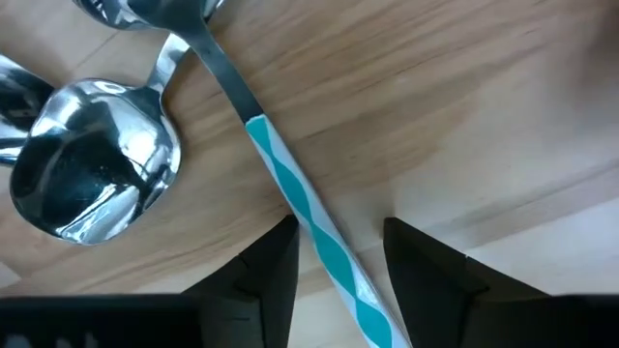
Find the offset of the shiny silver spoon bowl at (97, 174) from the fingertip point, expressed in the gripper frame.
The fingertips need to go 2.9 in to the left, 1.0 in up and 0.5 in back.
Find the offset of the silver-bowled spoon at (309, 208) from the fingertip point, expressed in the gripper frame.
The fingertips need to go 0.4 in to the left, 0.6 in up and 0.5 in back.
